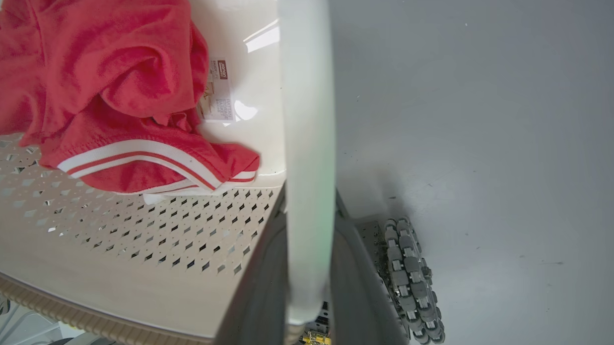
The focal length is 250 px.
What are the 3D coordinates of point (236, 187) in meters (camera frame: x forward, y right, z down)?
(0.253, -0.073, 0.016)

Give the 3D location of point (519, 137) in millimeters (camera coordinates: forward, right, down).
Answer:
(411, 363, -61)

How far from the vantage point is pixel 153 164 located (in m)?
0.22

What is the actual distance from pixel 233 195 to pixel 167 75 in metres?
0.12

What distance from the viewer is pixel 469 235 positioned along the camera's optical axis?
50.4 centimetres

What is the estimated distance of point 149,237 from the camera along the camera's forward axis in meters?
0.21

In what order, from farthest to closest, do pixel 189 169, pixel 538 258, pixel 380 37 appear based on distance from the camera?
1. pixel 538 258
2. pixel 380 37
3. pixel 189 169

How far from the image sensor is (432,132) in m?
0.44

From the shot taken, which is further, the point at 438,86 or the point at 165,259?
the point at 438,86

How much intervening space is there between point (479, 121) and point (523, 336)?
0.56 metres

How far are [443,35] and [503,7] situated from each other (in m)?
0.09

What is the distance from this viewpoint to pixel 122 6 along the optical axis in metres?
0.17

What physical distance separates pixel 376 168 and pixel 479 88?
21.3 centimetres

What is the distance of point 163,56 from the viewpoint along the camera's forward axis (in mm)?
180

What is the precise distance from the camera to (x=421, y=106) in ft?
1.39

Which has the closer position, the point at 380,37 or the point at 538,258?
the point at 380,37

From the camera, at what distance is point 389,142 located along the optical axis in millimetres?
459
